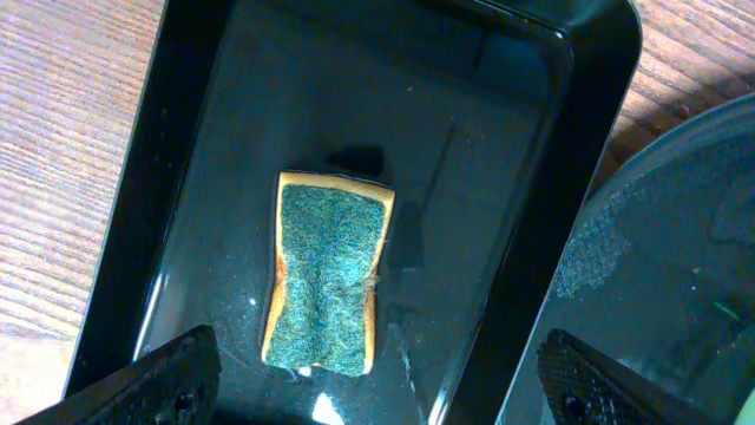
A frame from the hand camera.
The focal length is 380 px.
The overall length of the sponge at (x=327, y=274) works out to 9.3 centimetres.
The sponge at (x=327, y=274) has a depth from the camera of 17.5 centimetres.
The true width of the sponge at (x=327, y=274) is 4.7 centimetres.
